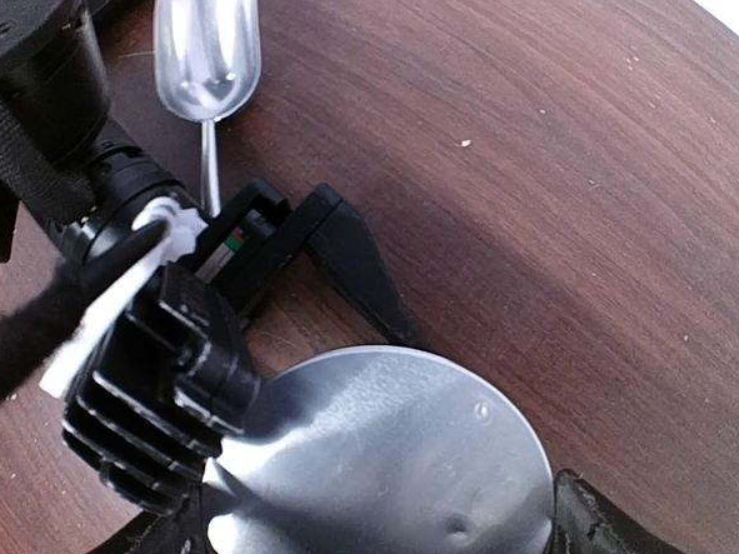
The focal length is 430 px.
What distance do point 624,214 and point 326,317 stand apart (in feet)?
0.55

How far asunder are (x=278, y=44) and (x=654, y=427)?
0.31 meters

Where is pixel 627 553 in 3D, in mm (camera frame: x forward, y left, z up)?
(53, -45, -48)

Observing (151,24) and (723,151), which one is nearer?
(723,151)

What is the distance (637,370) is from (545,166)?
117 millimetres

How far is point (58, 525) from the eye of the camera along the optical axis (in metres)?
0.17

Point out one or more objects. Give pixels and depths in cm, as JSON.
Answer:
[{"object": "silver scoop", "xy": [208, 41], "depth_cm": 20.0}, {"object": "round silver lid", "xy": [389, 467], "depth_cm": 9.4}]

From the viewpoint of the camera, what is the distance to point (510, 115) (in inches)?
8.54

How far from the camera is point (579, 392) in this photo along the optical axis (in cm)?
18.0

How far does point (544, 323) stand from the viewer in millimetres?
189

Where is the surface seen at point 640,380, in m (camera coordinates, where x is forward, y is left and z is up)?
(0.179, -0.136, -0.052)

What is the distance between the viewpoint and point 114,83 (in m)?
0.24

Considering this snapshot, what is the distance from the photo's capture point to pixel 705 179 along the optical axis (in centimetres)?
20.3

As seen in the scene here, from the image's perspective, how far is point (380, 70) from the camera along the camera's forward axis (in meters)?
0.23

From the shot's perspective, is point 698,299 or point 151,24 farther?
point 151,24

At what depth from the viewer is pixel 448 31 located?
234 mm

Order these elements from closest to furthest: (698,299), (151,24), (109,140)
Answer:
(109,140) → (698,299) → (151,24)

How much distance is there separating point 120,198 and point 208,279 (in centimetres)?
4.7
